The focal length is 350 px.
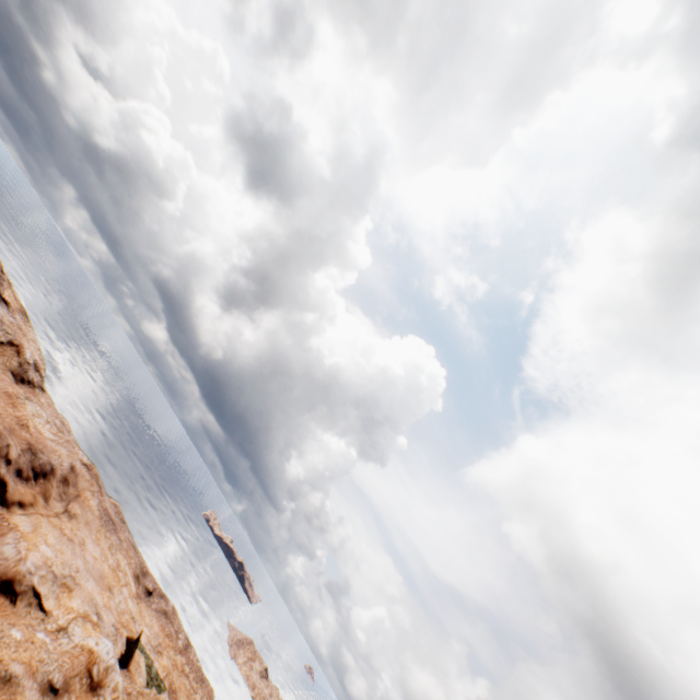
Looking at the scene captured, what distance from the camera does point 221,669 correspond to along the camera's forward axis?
246ft

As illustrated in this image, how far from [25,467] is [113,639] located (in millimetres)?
13937

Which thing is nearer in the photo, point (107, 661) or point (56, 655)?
point (56, 655)

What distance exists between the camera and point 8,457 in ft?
65.7

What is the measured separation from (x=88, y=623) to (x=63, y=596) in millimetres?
2453

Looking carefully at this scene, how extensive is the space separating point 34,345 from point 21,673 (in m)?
27.2

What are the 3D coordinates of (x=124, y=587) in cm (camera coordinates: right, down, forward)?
(-1961, 2066, 3039)

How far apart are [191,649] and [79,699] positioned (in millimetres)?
31625

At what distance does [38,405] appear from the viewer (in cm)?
3002

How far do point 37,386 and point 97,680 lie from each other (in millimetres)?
24403

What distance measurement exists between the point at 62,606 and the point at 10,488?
787 centimetres

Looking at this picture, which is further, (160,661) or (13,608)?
(160,661)

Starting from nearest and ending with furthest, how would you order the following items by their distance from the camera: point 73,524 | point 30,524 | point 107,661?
1. point 107,661
2. point 30,524
3. point 73,524

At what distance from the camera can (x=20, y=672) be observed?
15.9 metres

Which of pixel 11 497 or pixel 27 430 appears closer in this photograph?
pixel 11 497

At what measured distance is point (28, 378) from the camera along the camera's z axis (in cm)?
3061

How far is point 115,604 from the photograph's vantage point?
89.7 ft

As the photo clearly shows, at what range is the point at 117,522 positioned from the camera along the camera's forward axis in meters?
36.5

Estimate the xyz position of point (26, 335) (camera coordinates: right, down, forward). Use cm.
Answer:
(-2964, -135, 3209)

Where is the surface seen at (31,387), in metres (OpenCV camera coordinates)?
(-28.11, 3.33, 30.86)

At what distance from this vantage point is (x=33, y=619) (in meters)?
19.1

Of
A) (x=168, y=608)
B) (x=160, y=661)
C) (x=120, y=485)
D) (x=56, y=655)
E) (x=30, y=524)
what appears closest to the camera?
(x=56, y=655)

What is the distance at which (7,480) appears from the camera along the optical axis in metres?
20.2
